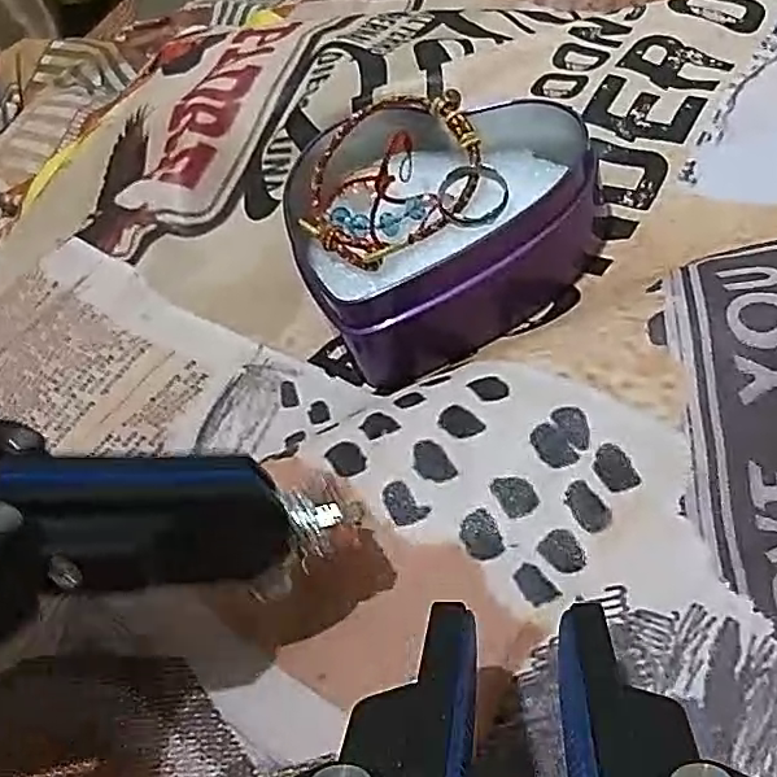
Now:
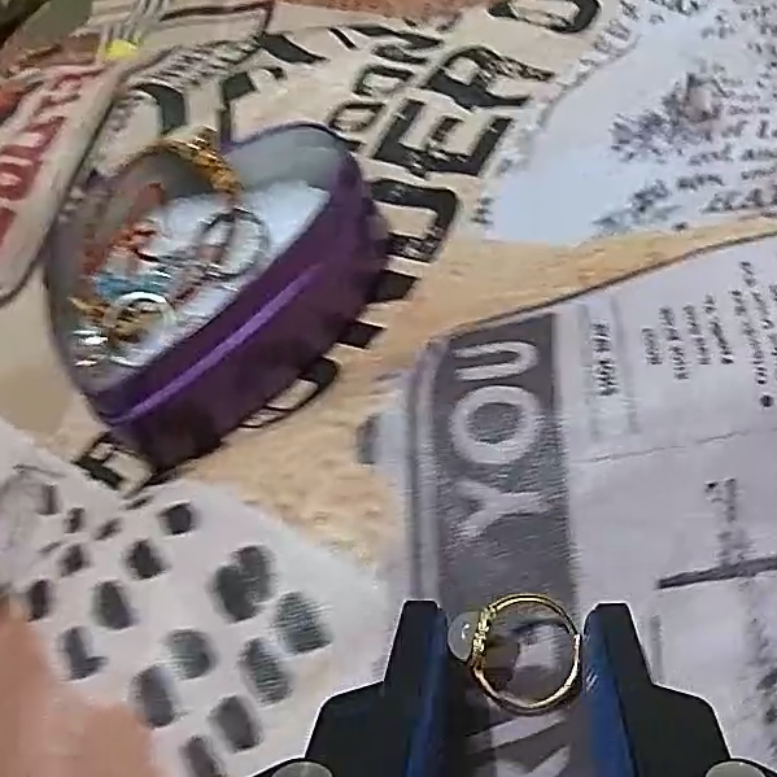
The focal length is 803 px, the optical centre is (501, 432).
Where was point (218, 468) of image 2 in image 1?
[518, 351]
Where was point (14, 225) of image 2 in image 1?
[214, 159]
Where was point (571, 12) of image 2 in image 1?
[741, 13]
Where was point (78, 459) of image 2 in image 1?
[313, 360]
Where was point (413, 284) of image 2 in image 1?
[635, 227]
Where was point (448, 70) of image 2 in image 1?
[641, 53]
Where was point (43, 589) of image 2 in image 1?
[350, 450]
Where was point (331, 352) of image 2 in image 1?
[577, 278]
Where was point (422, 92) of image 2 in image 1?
[620, 70]
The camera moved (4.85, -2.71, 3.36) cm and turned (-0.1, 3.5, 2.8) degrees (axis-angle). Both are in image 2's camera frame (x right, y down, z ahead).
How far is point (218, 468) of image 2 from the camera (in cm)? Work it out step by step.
Same point in image 1: (518, 351)
Lens distortion: too large to triangulate
Estimated depth ≈ 15.8 cm
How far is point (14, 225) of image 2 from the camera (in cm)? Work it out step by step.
Same point in image 1: (214, 159)
Lens distortion: too large to triangulate
Estimated depth ≈ 27.2 cm
